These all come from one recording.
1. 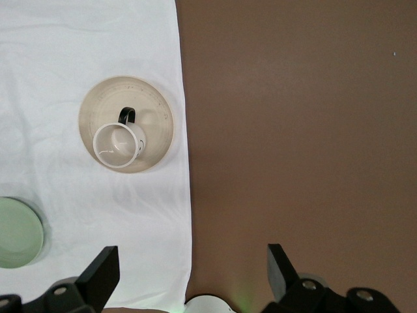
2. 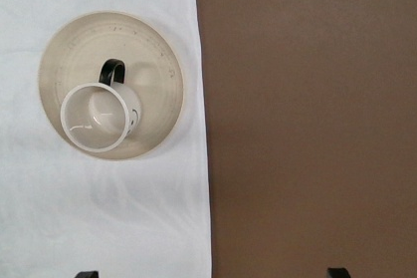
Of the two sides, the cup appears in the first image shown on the left.
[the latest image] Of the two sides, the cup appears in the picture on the left.
